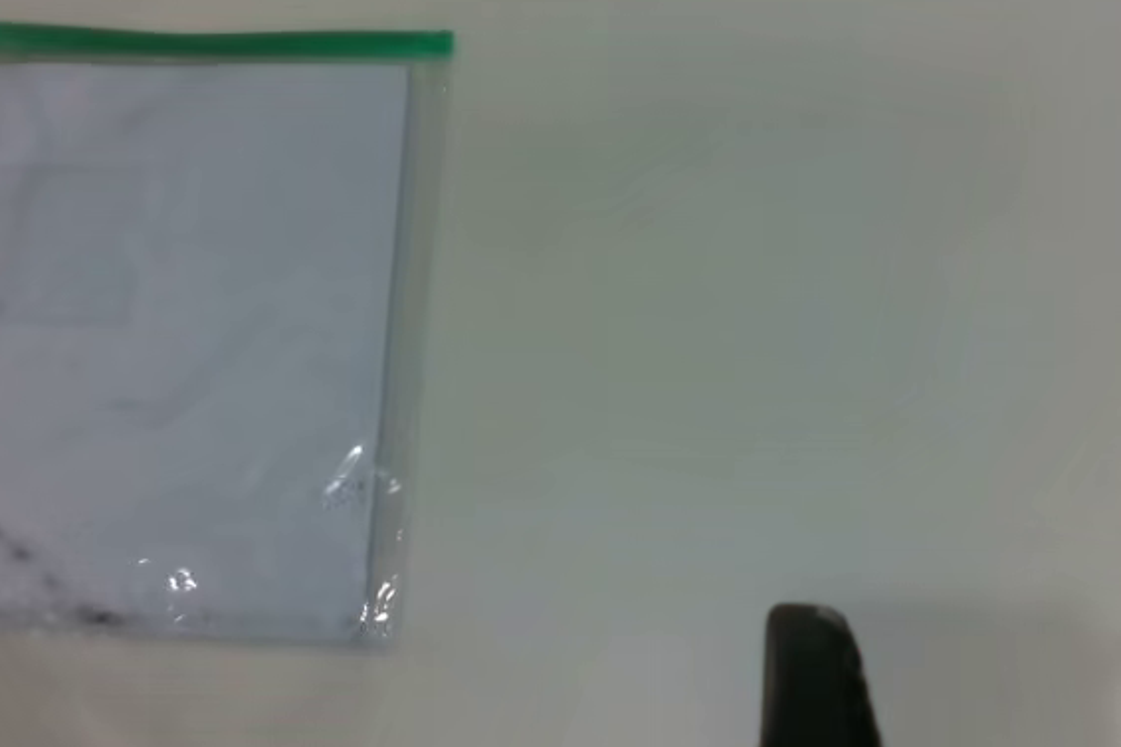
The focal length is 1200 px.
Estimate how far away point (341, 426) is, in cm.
44.2
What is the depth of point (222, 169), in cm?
47.4
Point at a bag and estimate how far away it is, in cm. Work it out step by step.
Pixel: (193, 331)
Edges: (200, 639), (213, 35)
Apparent span = sqrt((213 - 200)^2 + (639 - 35)^2) = 604 px
Actual span ≈ 23.9 cm
Depth = focal length * actual span / apparent span = 1200 * 23.9 / 604 = 47.5 cm
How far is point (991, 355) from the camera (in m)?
0.434
